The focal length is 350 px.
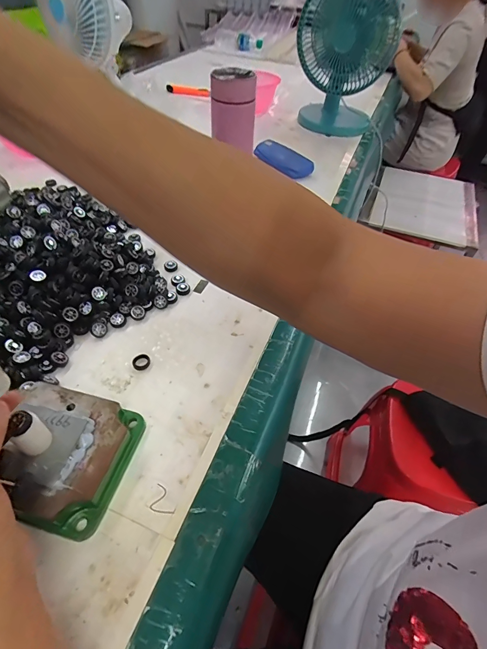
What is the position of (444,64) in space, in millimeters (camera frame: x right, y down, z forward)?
(754, -975, 1305)

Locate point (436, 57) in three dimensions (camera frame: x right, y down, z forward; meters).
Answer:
(0.694, -0.959, 1.250)

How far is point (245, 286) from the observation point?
9.40 inches

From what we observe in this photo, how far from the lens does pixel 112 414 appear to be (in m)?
0.337

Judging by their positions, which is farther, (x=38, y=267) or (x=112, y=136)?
(x=38, y=267)

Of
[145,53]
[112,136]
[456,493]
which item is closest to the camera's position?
[112,136]

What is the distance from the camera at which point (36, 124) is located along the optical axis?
178 mm

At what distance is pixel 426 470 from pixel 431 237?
2.589 feet

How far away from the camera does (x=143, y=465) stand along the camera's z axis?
0.336 m

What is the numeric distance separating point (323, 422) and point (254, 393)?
0.945 m

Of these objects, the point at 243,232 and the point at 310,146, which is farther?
the point at 310,146

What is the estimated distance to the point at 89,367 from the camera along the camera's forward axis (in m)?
0.404

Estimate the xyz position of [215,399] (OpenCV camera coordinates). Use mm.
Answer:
(-31, 84, 387)

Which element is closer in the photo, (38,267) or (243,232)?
(243,232)

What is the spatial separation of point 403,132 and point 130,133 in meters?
1.701

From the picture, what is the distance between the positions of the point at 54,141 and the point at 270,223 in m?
0.123

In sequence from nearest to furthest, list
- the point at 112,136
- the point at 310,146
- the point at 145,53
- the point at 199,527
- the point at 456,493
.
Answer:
1. the point at 112,136
2. the point at 199,527
3. the point at 456,493
4. the point at 310,146
5. the point at 145,53

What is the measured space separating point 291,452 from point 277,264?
1074 mm

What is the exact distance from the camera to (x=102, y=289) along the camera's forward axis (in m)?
0.445

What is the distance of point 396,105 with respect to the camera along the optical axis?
1525mm

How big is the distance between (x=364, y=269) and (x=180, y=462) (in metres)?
0.252

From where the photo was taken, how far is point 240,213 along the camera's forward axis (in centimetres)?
20.0

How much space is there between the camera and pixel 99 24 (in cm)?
75.7
